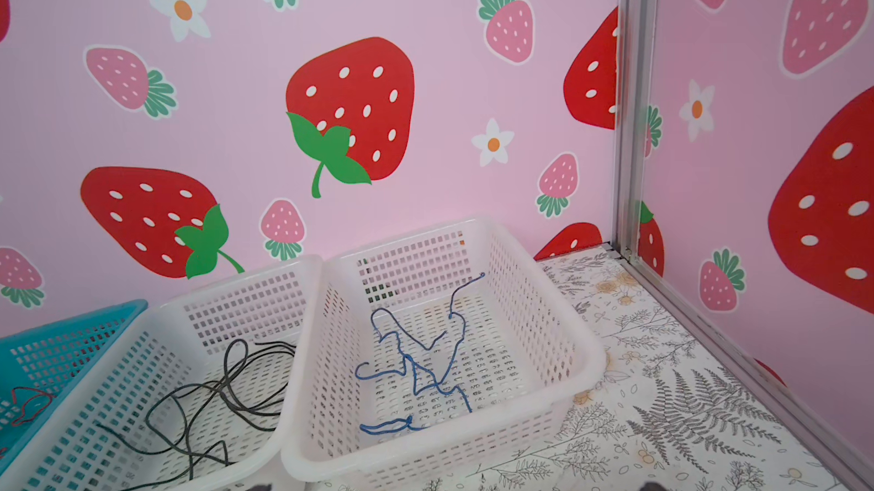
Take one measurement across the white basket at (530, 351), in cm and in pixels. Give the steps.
Physical span ≈ 26.4 cm
Edge pixels: (284, 403), (568, 303)
Apparent span = √((568 - 284)² + (403 - 303)²) = 301 px
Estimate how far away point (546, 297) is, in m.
0.370
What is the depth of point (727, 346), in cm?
43.9
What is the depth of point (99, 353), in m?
0.454
